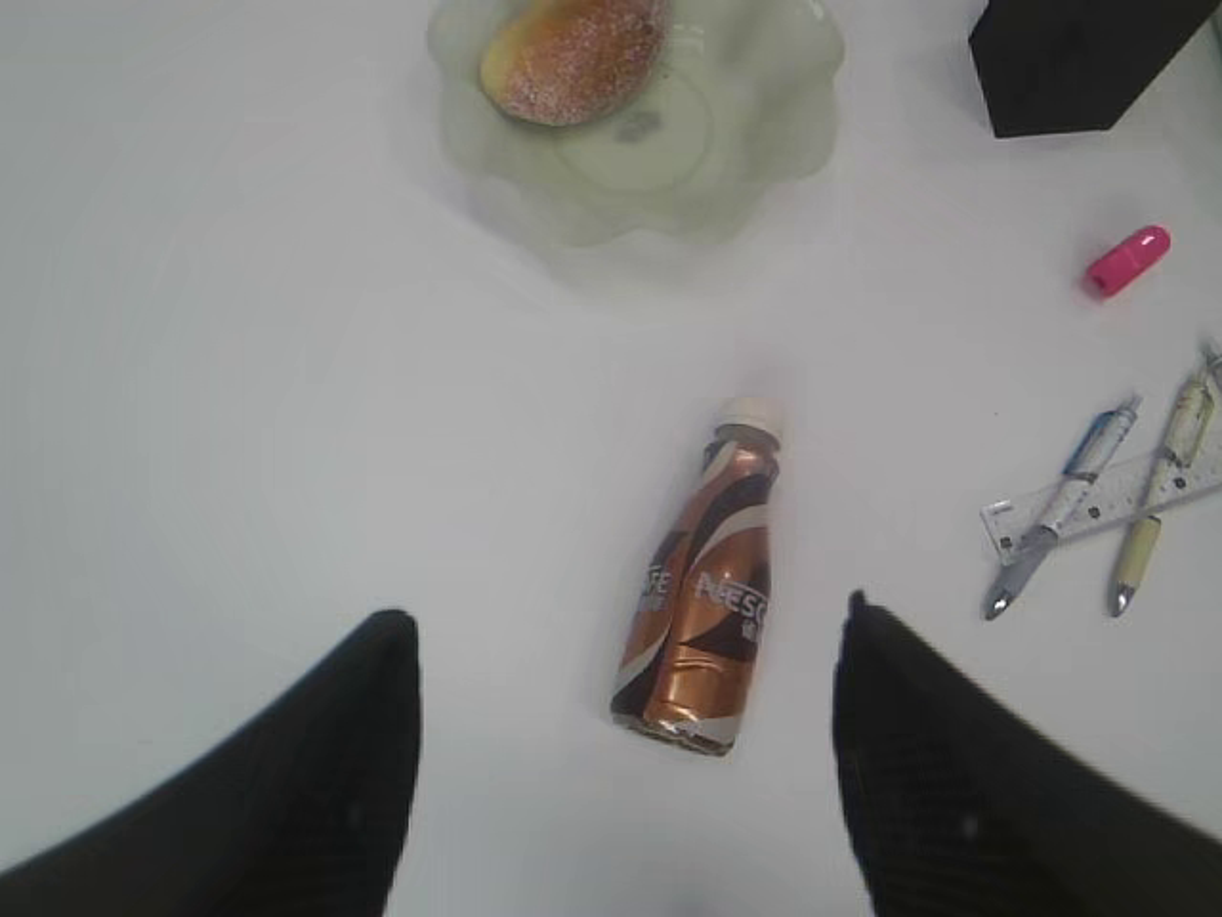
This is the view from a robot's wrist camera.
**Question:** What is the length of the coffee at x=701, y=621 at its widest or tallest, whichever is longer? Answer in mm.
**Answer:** Best guess, 161 mm.

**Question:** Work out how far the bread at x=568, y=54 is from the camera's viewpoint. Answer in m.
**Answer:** That's 0.486 m.

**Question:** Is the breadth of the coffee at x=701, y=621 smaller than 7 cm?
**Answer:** yes

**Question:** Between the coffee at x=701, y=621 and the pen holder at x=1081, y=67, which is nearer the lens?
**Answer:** The coffee is closest.

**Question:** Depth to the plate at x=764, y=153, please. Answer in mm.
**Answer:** Its depth is about 513 mm.

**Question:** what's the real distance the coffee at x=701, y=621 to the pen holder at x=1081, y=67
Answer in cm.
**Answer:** That's roughly 35.8 cm.

